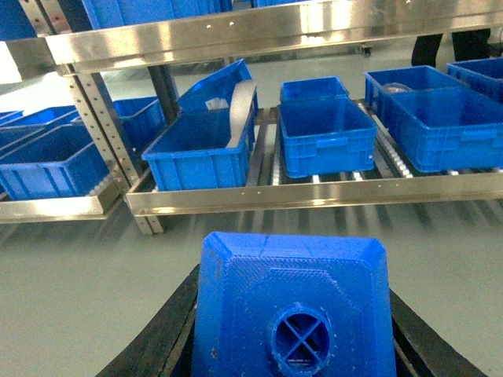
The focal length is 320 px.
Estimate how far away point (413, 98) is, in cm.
136.6
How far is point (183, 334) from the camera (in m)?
0.067
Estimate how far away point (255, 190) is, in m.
1.112
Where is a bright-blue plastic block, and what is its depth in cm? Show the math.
Pixel: (292, 301)
Edge pixels: (196, 304), (390, 304)
Span in pixels = 390 - 196 = 194 px
True span ≈ 4.3 cm
Depth = focal length · true span / span in pixels = 320 · 4.3 / 194 = 7.1 cm
